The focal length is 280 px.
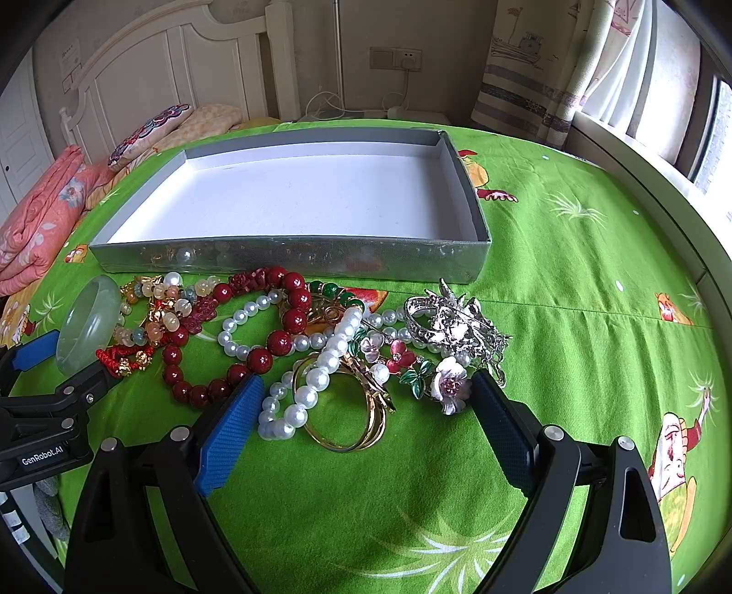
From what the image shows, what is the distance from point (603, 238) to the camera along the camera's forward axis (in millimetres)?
183

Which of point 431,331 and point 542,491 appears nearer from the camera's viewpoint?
point 542,491

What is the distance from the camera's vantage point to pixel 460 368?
0.11m

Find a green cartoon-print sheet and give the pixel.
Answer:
[571, 283]

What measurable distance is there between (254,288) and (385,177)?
0.15 m

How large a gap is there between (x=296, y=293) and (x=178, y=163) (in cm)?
26.1

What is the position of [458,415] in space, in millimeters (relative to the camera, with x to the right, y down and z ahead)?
(38, 48, 109)

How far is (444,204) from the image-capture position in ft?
0.64

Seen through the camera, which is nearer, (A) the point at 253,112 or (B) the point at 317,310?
(B) the point at 317,310

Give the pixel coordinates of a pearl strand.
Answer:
[316, 379]

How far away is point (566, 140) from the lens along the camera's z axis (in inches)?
15.45

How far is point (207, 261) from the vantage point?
149mm

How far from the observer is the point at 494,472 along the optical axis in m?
0.09

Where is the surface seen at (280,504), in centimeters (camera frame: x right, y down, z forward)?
(-3.4, 8.0, 8.6)

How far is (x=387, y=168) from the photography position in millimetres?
230

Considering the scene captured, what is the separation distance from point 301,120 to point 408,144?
30.78 inches

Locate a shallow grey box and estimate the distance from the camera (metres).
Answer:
(293,258), 0.145 metres

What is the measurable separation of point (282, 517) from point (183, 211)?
0.24 metres

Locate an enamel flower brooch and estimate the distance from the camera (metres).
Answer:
(451,381), 0.107 metres

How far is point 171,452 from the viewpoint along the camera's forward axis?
0.06m

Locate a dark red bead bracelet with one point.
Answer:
(270, 343)

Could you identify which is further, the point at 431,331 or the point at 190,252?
the point at 190,252
